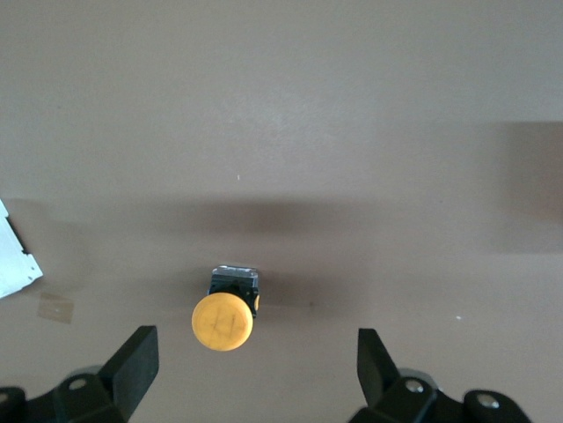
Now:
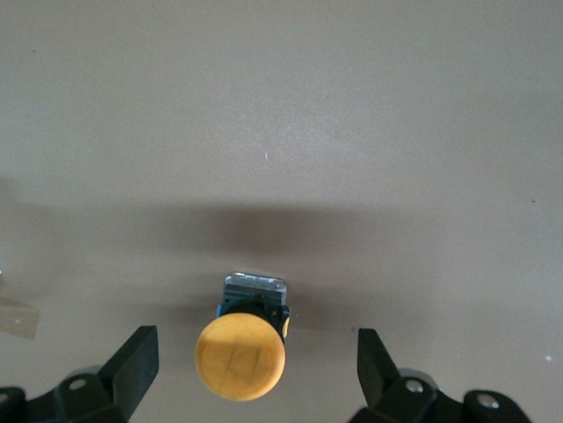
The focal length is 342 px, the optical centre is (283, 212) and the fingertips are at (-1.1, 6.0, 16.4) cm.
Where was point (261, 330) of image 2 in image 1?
[235, 303]
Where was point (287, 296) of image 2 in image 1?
[258, 281]
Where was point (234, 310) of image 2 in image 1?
[217, 291]
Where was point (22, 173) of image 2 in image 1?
[54, 198]
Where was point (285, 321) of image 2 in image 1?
[256, 298]
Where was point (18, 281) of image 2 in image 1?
[56, 280]
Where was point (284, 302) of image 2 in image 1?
[255, 285]
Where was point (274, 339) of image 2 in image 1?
[244, 308]
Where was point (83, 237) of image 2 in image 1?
[104, 243]
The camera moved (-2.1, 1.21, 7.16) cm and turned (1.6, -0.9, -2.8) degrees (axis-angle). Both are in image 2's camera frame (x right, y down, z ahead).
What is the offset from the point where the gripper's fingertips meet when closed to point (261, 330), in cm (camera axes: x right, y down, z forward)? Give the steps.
In image 1: (235, 303)
Lens distortion: small
Without the rotation = (235, 303) rotated by (-1.6, 0.9, 2.8) degrees = (235, 311)
Disparity in x = 235 − 261 = -26 px
Pixels from centre = 235 − 283 = -48 px
Depth = (focal length × move right − pixels from centre × move ahead) ÷ disparity = (342 × (-2.1) − (-48) × 7.16) ÷ (-26) = (-718.2 − (-343.68)) ÷ (-26) = -374.52 ÷ (-26) = 14.4 cm
Right of the camera = (x − centre x) × depth ÷ focal length = (261 − 283) × 14.4 ÷ 342 = -0.9 cm
Down from the camera = (y − centre y) × depth ÷ focal length = (330 − 212) × 14.4 ÷ 342 = 5.0 cm
From the fingertips = (right, down, depth) − fingertips = (-0.9, 5.0, 14.4) − (-1.1, 6.0, 16.4) = (0.2, -1.0, -2.0) cm
Between the fingers? maybe
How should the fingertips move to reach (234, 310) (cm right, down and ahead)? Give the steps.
In image 1: (217, 291)
Lens distortion: small
Without the rotation = (217, 291) rotated by (-1.6, 0.9, 2.8) degrees = (218, 298)
Disparity in x = 218 − 234 = -16 px
Pixels from centre = 218 − 283 = -65 px
Depth = (focal length × move right − pixels from centre × move ahead) ÷ disparity = (342 × (-2.1) − (-65) × 7.16) ÷ (-16) = (-718.2 − (-465.4)) ÷ (-16) = -252.8 ÷ (-16) = 15.8 cm
Right of the camera = (x − centre x) × depth ÷ focal length = (234 − 283) × 15.8 ÷ 342 = -2.3 cm
Down from the camera = (y − centre y) × depth ÷ focal length = (310 − 212) × 15.8 ÷ 342 = 4.5 cm
From the fingertips = (right, down, depth) − fingertips = (-2.3, 4.5, 15.8) − (-1.1, 6.0, 16.4) = (-1.2, -1.5, -0.6) cm
Between the fingers? maybe
